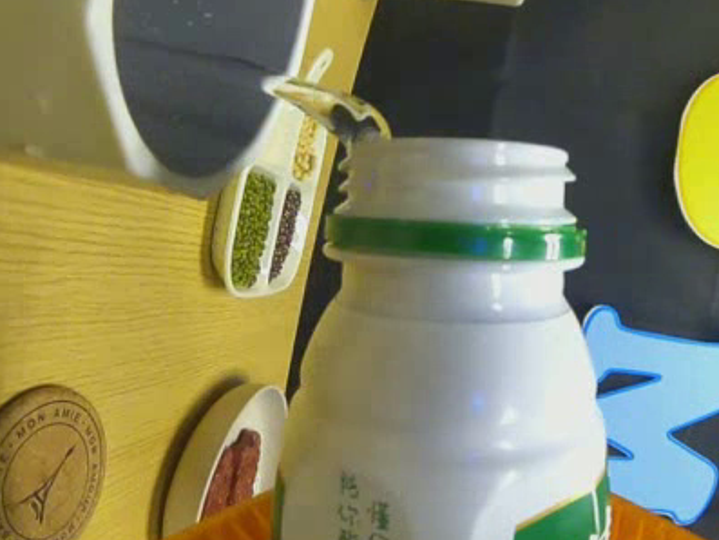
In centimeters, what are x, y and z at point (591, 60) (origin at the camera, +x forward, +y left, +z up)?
(72.6, -31.2, 33.2)

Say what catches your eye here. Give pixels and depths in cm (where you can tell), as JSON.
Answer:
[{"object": "round wooden coaster", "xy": [33, 475], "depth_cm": 17.4}, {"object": "small plate", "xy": [225, 462]}]

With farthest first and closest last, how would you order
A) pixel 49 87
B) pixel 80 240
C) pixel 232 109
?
pixel 80 240 > pixel 232 109 > pixel 49 87

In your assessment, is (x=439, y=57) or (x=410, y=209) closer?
(x=410, y=209)

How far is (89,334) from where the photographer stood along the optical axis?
233mm

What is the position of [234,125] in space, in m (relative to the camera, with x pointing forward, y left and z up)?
(0.112, 0.025, 0.032)

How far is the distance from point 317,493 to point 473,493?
0.024 m

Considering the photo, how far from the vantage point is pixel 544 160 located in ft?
0.270

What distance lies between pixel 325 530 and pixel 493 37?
792mm

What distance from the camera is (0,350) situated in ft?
0.575

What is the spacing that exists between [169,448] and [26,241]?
177mm

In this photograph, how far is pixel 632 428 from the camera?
2.466 ft

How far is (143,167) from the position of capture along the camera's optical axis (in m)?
0.069

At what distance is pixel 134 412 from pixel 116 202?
11.6 cm

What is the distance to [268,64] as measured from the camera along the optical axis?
11.8 cm

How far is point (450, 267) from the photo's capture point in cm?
7.9

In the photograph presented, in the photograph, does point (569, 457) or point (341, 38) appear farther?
point (341, 38)

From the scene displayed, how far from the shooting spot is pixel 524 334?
0.263 feet
